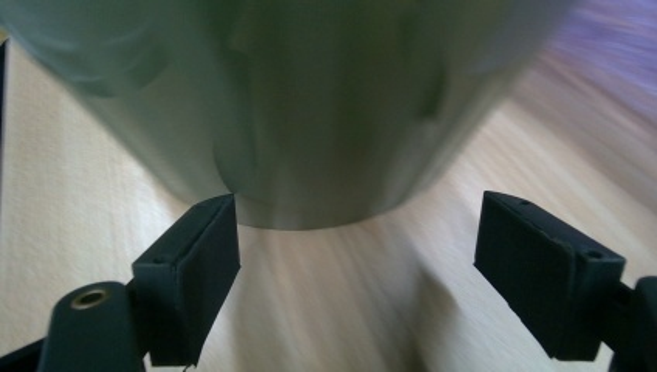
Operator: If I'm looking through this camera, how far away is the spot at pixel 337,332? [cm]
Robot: about 10 cm
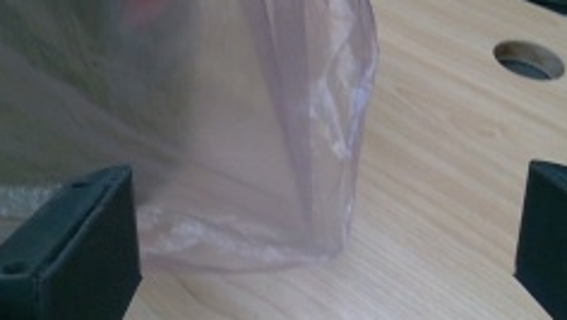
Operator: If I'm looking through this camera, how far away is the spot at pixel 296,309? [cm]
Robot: about 22 cm
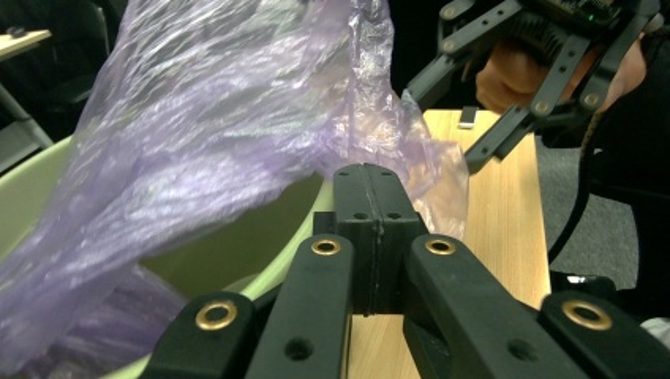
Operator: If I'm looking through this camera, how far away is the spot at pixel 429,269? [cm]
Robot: about 7 cm
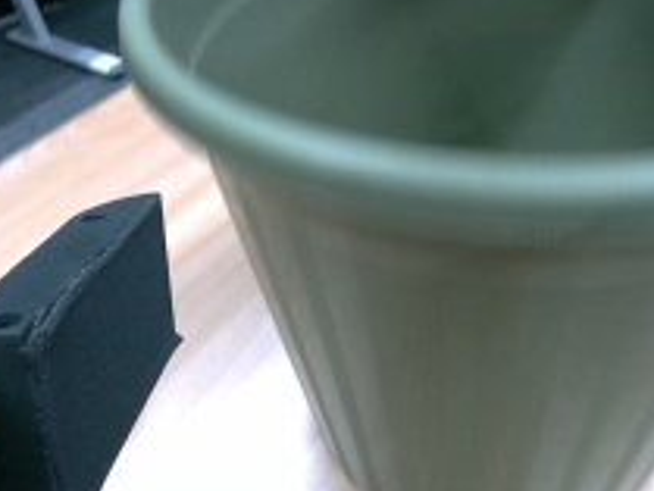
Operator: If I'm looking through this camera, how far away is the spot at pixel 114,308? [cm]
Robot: about 8 cm
